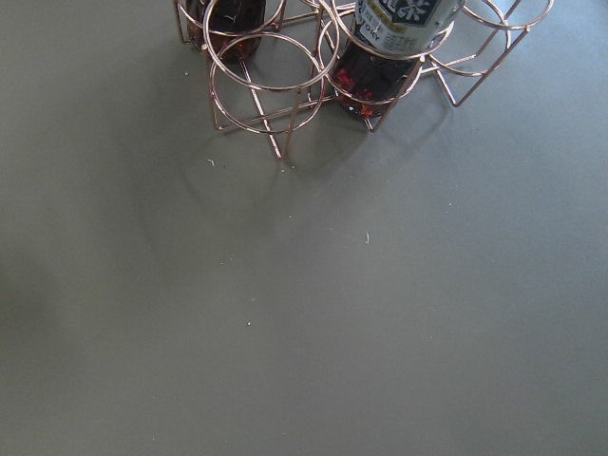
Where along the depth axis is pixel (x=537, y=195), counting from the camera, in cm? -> 41.1
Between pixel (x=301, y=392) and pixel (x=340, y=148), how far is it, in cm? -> 20.8
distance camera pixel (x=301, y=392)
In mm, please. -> 339
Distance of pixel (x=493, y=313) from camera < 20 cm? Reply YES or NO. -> NO
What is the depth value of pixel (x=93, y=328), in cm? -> 32.9
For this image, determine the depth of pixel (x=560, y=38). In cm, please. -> 46.1
